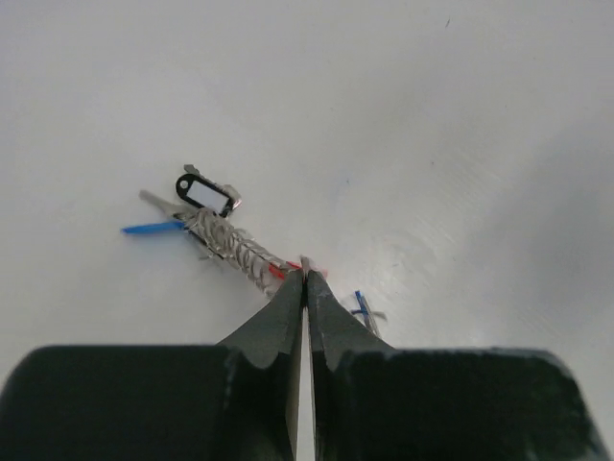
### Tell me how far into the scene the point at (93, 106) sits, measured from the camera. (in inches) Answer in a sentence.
From the viewpoint of this photo, the point at (93, 106) is 13.4 in away.

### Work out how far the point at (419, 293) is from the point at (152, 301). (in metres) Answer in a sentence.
In the real scene, the point at (419, 293) and the point at (152, 301) are separated by 0.209 m, point to point.

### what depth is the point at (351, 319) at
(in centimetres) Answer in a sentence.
The estimated depth of the point at (351, 319) from the camera is 9.7 cm.

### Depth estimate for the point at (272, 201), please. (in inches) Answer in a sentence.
From where the picture was taken, the point at (272, 201) is about 12.6 in away.

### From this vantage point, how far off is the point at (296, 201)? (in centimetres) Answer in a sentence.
From where the picture was taken, the point at (296, 201) is about 32.0 cm away.

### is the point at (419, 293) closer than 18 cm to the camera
No.

